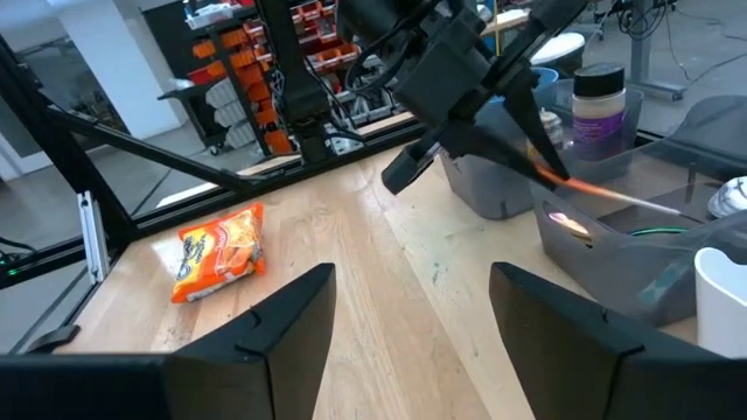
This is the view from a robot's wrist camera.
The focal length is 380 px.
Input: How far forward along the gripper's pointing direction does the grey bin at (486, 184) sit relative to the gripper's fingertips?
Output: approximately 0.274 m
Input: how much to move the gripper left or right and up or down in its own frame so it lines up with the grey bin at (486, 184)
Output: right 0.101 m, down 0.054 m
